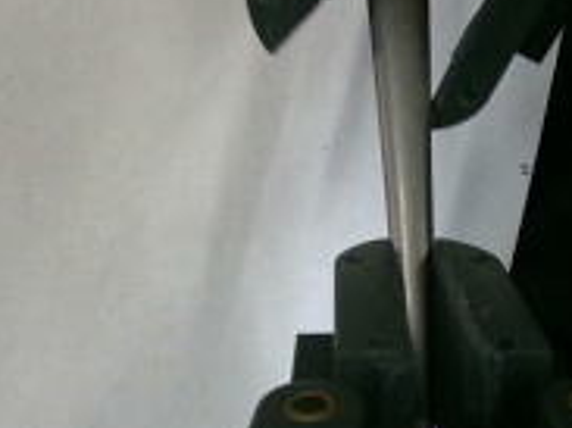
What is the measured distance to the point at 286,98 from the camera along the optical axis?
0.582 ft

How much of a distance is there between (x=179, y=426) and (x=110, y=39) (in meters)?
0.099

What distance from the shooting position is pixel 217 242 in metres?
0.172

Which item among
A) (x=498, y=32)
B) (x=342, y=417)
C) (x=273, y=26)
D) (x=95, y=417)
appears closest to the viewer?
(x=342, y=417)

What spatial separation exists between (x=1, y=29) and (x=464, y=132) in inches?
4.76

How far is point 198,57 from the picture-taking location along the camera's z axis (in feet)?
0.590

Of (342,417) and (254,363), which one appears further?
(254,363)

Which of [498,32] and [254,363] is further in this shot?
[254,363]

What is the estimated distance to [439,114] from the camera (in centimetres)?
12.3

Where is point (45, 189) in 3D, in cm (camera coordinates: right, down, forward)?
(-5.9, -0.6, 17.5)

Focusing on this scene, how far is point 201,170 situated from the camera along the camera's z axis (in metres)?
0.175

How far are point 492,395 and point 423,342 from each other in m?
0.022

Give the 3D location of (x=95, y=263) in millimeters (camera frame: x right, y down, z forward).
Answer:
(-46, 13, 172)

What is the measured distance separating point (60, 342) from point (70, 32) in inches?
3.08

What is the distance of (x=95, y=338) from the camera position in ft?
0.553

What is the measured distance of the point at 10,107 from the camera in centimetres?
17.9

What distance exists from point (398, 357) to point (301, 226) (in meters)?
0.101

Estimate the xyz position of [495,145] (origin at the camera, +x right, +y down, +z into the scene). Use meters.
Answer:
(0.055, -0.018, 0.173)

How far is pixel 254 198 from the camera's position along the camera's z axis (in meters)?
0.173

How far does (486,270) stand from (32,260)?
12.3 centimetres

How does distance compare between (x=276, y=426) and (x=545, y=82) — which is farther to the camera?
(x=545, y=82)

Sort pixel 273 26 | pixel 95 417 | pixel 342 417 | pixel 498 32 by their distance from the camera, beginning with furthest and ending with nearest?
pixel 95 417 → pixel 273 26 → pixel 498 32 → pixel 342 417

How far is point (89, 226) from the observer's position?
17.3 cm
